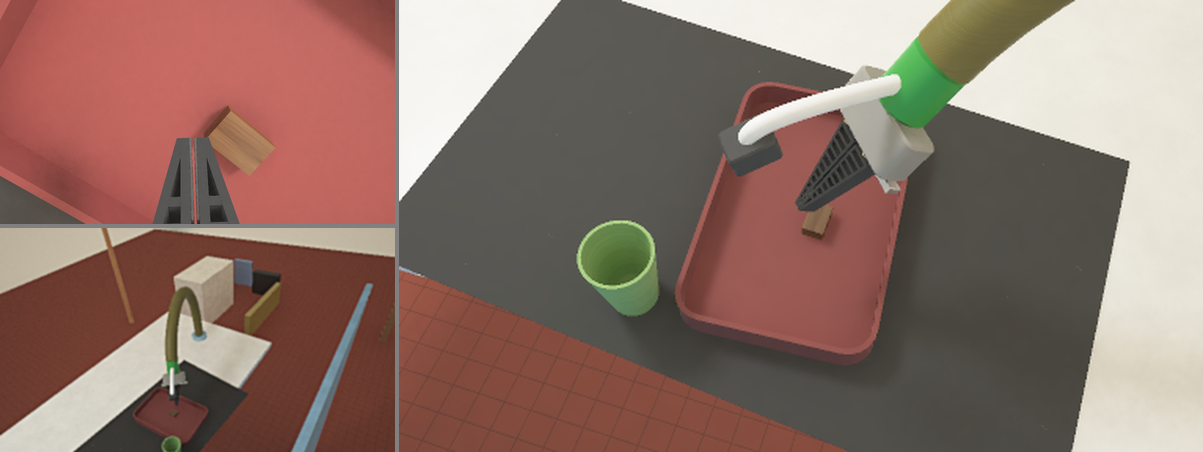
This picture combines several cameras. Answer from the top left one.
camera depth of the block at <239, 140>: 19cm.
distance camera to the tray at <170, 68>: 19cm.
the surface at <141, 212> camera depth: 21cm.
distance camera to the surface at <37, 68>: 19cm.
